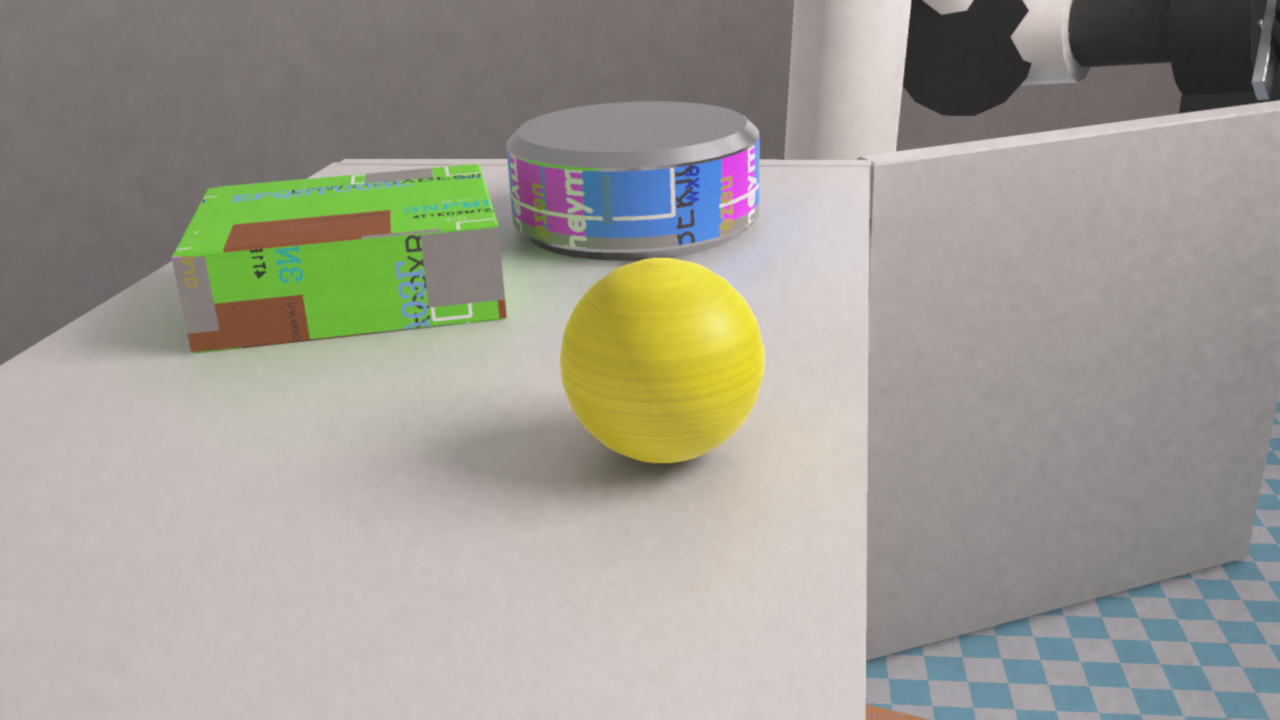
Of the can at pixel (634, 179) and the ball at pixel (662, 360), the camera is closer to the ball.
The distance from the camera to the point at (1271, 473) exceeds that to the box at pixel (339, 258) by 16.2 inches.
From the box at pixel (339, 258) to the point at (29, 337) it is 98.9 inches.
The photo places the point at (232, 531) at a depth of 9.2 inches.
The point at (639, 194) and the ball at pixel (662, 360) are 5.7 inches apart.
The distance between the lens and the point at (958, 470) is 21.6 inches.
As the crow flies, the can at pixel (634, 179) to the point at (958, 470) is 10.3 inches.
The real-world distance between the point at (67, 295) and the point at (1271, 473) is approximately 94.6 inches.
